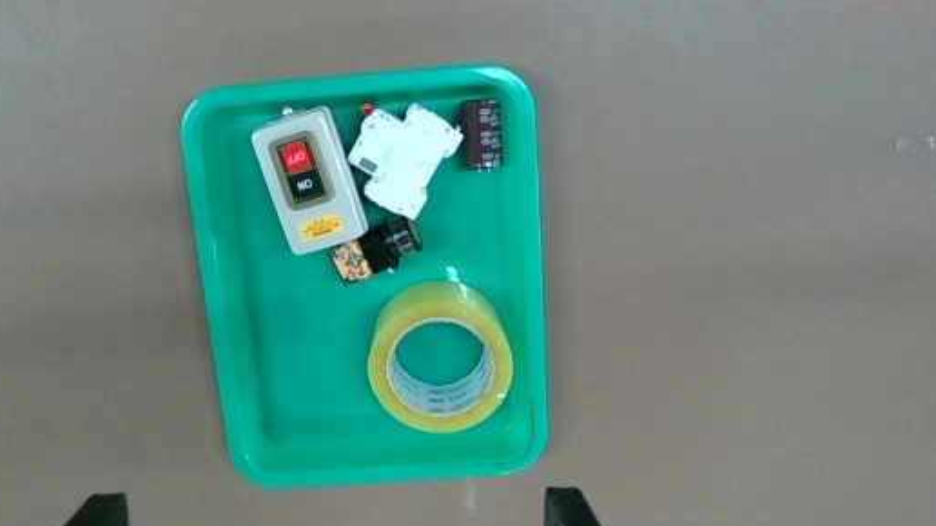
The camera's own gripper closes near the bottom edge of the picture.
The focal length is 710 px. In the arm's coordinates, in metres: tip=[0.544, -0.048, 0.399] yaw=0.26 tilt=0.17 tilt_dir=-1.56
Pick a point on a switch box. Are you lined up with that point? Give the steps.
Switch box: at (302, 180)
Going straight down, the gripper lands at: (391, 196)
Error right in the image ≈ -0.063 m
Error up in the image ≈ 0.016 m
Image right, in the arm's axes = (cos(yaw), sin(yaw)) = (cos(0.26), sin(0.26)) = (0.966, 0.257)
Image up, in the arm's axes = (-sin(yaw), cos(yaw)) = (-0.257, 0.966)
Move = error right * image right + error up * image up = -0.063 * (0.966, 0.257) + 0.016 * (-0.257, 0.966) = (-0.065, -0.001) m
New position = tip + move = (0.544, -0.048) + (-0.065, -0.001) = (0.479, -0.049) m
Length of the move = sqrt((-0.065)^2 + (-0.001)^2) = 0.065 m
Lined up (within 0.02 m)? 0.065 >= 0.02, so no
